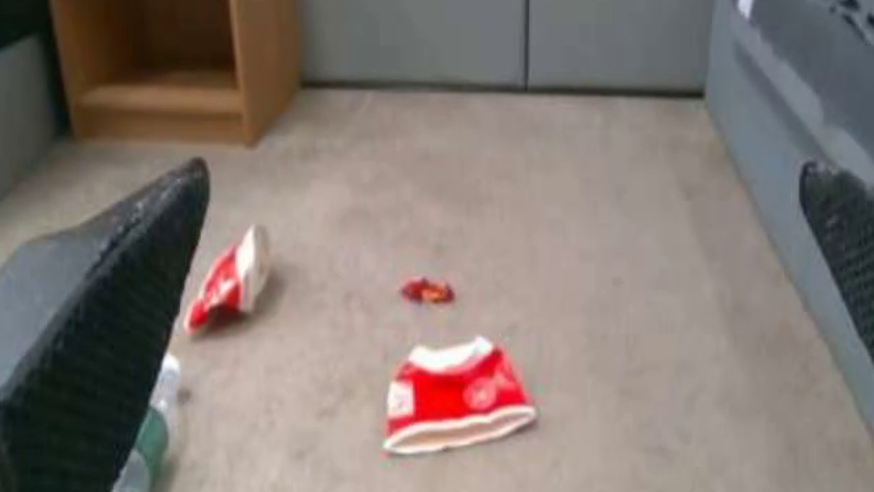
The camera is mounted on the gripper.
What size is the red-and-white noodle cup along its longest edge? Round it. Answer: It comes to about 16 cm.
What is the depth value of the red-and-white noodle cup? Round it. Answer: Somewhere near 75 cm.
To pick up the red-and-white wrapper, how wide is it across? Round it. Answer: My estimate is 7 cm.
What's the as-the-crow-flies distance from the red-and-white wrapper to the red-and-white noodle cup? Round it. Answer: roughly 34 cm
